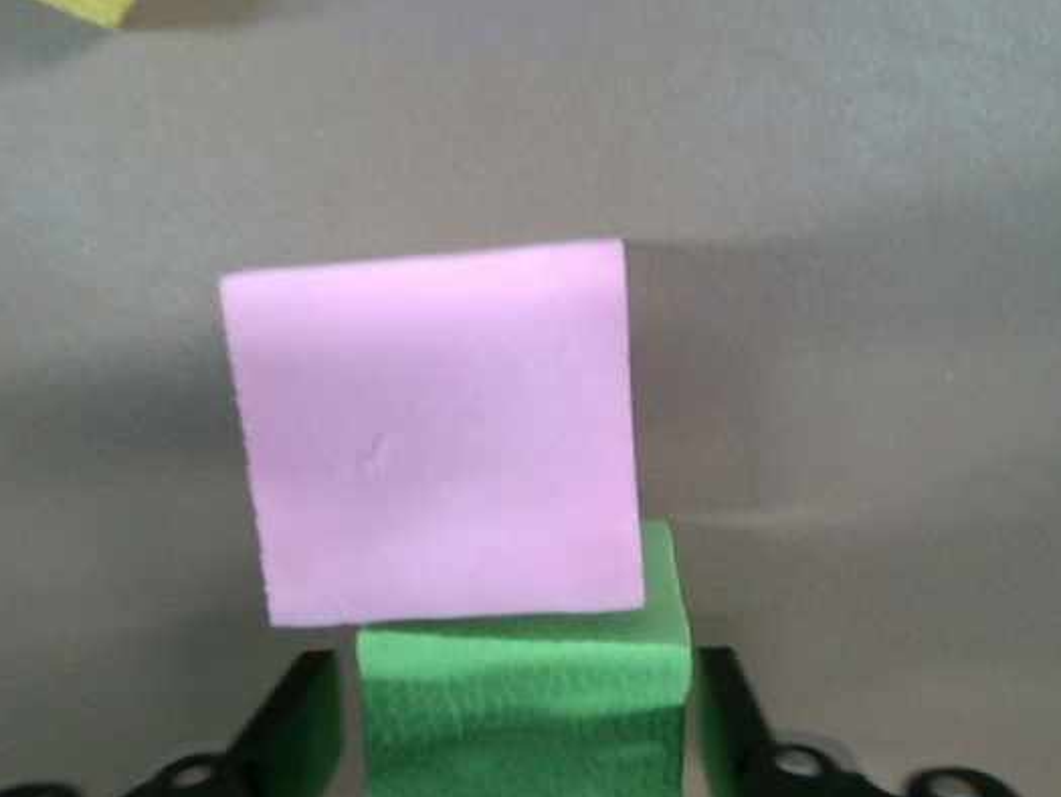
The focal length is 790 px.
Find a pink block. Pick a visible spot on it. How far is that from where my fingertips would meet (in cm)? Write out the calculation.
Where the fingertips would meet: pixel (519, 672), depth ≈ 16.4 cm
Pink block: pixel (437, 409), depth ≈ 11.4 cm
Forward = object depth − fingertip depth = 11.4 − 16.4 = -5.0 cm
Right of the fingertips ≈ -0.9 cm
Down from the fingertips ≈ -5.7 cm
Distance = √(forward² + right² + down²) = √((-5.0)² + (-0.9)² + (-5.7)²) = 7.6 cm
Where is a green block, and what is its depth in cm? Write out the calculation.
Position in the image: (528, 733)
Opposite edges: (367, 710), (686, 694)
Size in the image = √((686 − 367)² + (710 − 694)²) = 319 px
Real size ≈ 5.2 cm
Distance from the camera = focal length × real size / size in the image = 790 × 5.2 / 319 = 12.9 cm
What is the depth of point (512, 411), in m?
0.112
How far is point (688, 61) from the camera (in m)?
0.166
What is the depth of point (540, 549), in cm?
11.6
